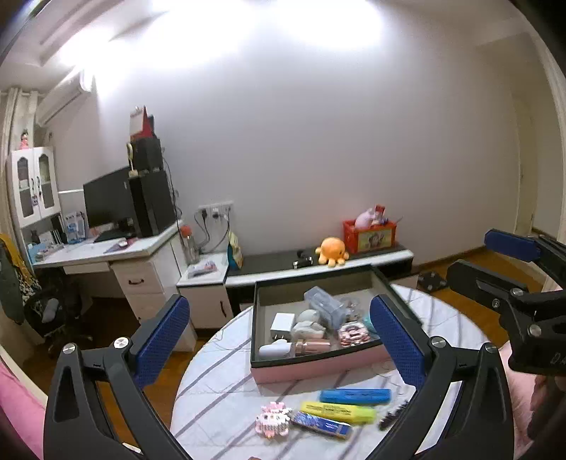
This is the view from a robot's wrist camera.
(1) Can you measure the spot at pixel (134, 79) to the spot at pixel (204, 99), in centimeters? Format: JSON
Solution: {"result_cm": 69}
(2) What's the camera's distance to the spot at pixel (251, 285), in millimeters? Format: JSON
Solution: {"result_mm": 1186}
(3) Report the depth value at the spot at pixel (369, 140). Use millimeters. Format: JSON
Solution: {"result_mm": 1319}
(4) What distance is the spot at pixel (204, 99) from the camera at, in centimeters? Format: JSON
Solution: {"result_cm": 119}
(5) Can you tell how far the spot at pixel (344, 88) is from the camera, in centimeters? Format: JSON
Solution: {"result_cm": 120}
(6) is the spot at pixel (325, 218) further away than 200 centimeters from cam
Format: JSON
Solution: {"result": false}
